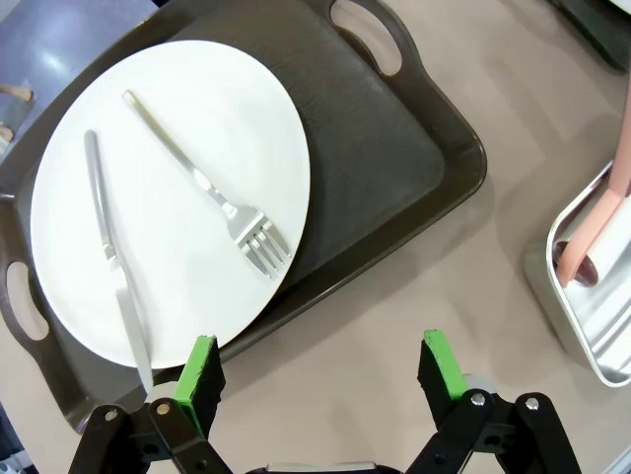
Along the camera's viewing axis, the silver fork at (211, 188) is 240 mm out.
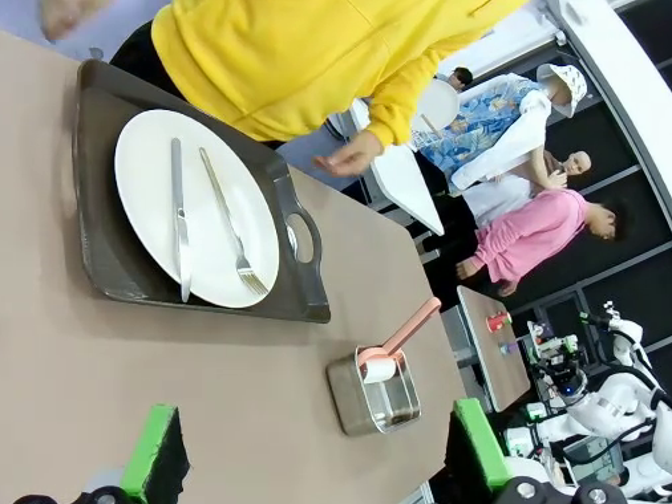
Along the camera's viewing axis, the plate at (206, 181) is 578 mm out.
